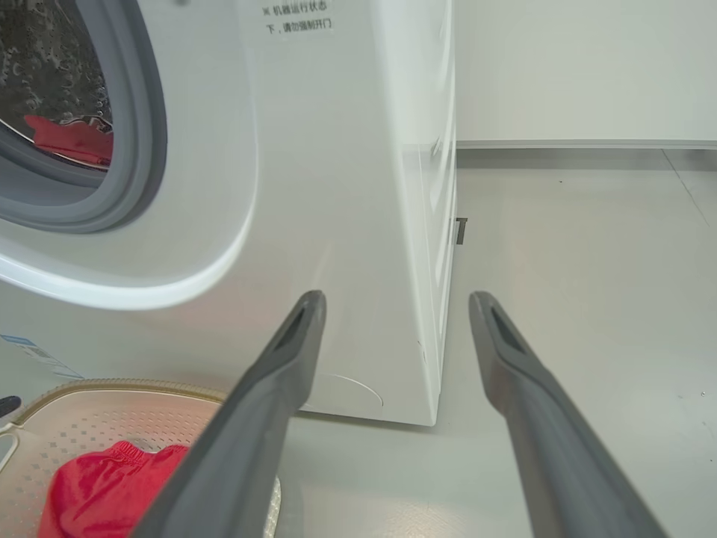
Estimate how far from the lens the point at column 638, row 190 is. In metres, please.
0.667 m
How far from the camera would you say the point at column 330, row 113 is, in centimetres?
17.6 cm
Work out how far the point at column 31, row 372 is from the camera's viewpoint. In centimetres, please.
58.3 cm
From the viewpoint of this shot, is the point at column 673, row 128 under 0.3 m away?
no
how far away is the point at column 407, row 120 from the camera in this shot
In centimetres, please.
19.6 cm
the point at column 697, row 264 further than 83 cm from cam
no
